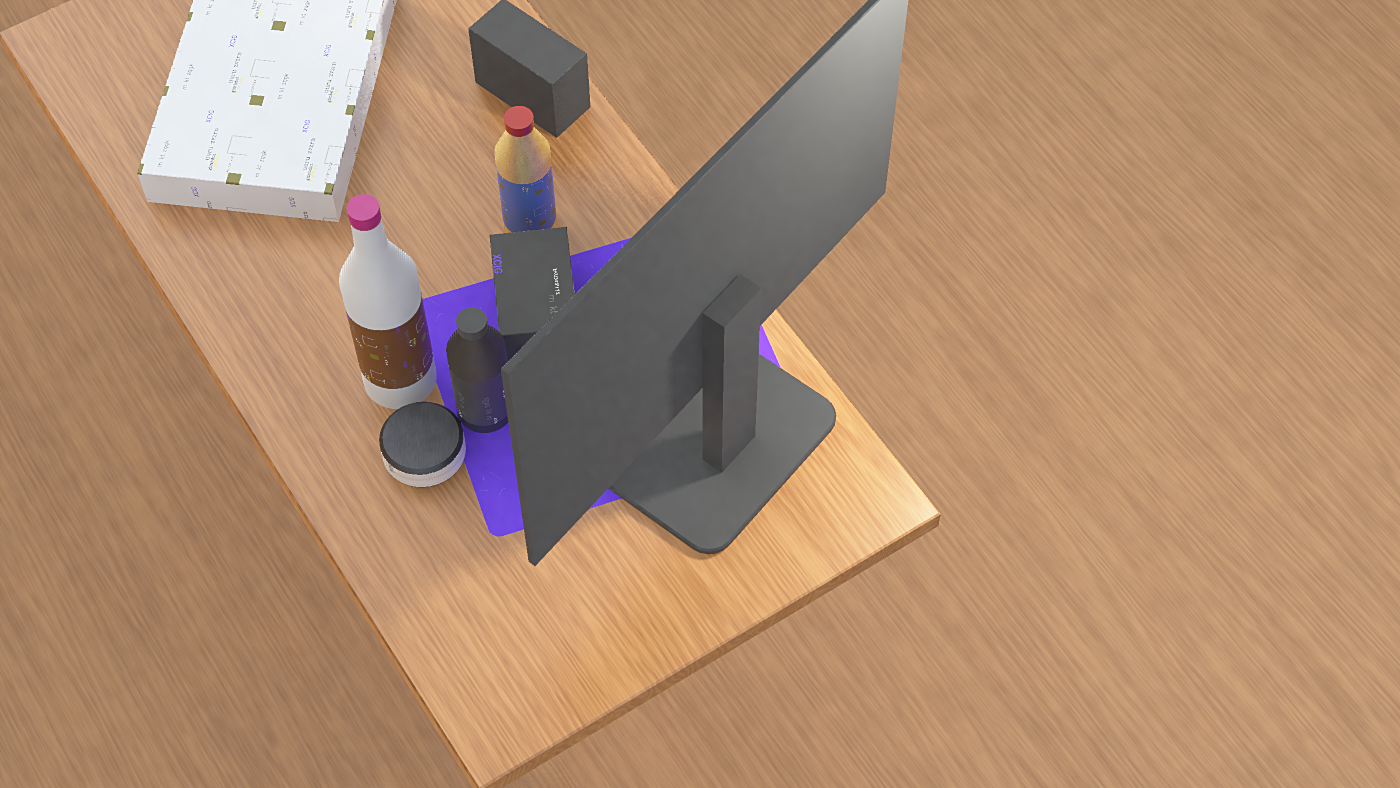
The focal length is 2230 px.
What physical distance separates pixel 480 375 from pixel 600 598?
0.817ft

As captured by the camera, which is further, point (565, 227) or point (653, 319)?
point (565, 227)

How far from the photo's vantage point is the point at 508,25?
244.8 cm

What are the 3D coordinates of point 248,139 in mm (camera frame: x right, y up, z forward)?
(-490, 276, 2418)

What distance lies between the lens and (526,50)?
2.430 meters

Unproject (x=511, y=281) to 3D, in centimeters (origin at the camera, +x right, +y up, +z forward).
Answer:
(-19.5, 11.6, 230.2)

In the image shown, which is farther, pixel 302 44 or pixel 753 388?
pixel 302 44

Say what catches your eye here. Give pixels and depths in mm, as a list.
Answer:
- can [422, 444]: 2240 mm
- monitor [707, 316]: 2028 mm

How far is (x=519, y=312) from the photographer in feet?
7.488

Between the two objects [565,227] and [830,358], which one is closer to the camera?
[565,227]

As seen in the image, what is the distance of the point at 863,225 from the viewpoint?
3288 millimetres

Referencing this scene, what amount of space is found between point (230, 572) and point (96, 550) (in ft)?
0.615

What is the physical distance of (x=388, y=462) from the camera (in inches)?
87.96

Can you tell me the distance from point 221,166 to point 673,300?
68.0cm

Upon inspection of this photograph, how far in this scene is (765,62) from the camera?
3.448m

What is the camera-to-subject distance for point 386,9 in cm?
254.2

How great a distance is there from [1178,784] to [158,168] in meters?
1.468

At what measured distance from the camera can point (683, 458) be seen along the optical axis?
226.1 centimetres
